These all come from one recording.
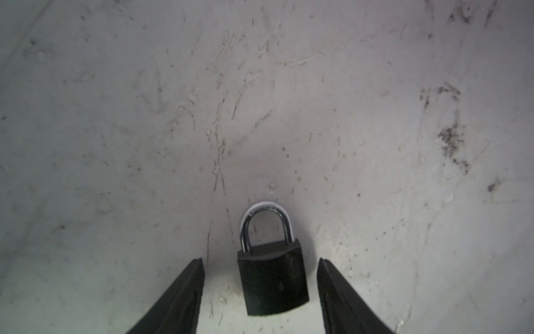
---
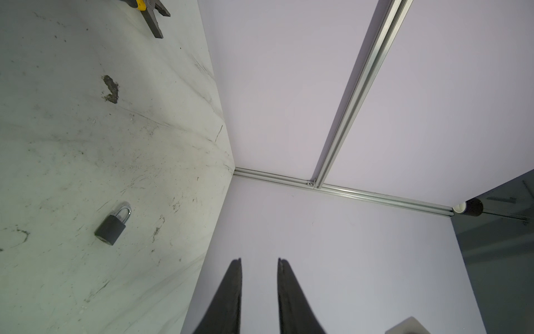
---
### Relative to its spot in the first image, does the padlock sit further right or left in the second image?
left

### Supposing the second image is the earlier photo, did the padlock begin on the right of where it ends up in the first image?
no

